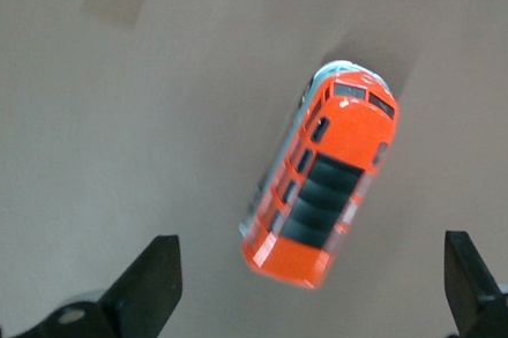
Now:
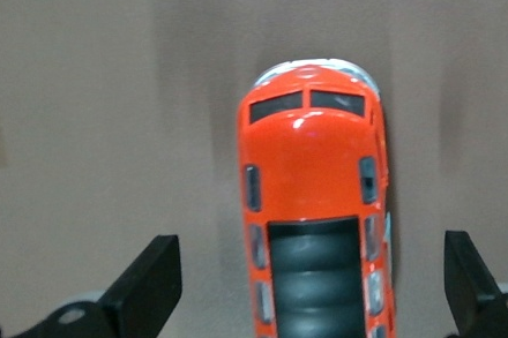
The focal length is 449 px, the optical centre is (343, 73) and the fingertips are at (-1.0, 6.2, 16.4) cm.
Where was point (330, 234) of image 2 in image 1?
[345, 171]
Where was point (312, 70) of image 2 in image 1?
[369, 79]
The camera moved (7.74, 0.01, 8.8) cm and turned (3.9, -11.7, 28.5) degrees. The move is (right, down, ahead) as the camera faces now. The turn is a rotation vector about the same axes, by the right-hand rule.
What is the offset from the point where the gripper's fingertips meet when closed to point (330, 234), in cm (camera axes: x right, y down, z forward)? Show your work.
In image 1: (345, 171)
Lens distortion: small
With the camera's turn undone = (345, 171) rotated by (-3.9, 11.7, -28.5) degrees = (492, 169)
Parallax in x = 492 - 330 = 162 px
Pixels from centre = 492 - 343 = 149 px
Depth = (focal length * move right - pixels from centre * move ahead) / parallax = (449 * 7.74 - 149 * 8.8) / 162 = (3475.26 - 1311.2) / 162 = 2164.06 / 162 = 13.4 cm
Right of the camera = (x - centre x) * depth / focal length = (330 - 343) * 13.4 / 449 = -0.4 cm
Down from the camera = (y - centre y) * depth / focal length = (234 - 73) * 13.4 / 449 = 4.8 cm
From the fingertips = (right, down, depth) - fingertips = (-0.4, 4.8, 13.4) - (-1.0, 6.2, 16.4) = (0.6, -1.4, -3.0) cm
Would closing now pinch that exact spot? maybe
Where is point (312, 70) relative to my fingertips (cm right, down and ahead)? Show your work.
In image 1: (369, 79)
Lens distortion: small
With the camera's turn undone = (369, 79) rotated by (-3.9, 11.7, -28.5) degrees = (467, 73)
Parallax in x = 467 - 312 = 155 px
Pixels from centre = 467 - 343 = 124 px
Depth = (focal length * move right - pixels from centre * move ahead) / parallax = (449 * 7.74 - 124 * 8.8) / 155 = (3475.26 - 1091.2) / 155 = 2384.06 / 155 = 15.4 cm
Right of the camera = (x - centre x) * depth / focal length = (312 - 343) * 15.4 / 449 = -1.1 cm
Down from the camera = (y - centre y) * depth / focal length = (70 - 73) * 15.4 / 449 = -0.1 cm
From the fingertips = (right, down, depth) - fingertips = (-1.1, -0.1, 15.4) - (-1.0, 6.2, 16.4) = (-0.1, -6.3, -1.0) cm
Would closing now pinch that exact spot? no
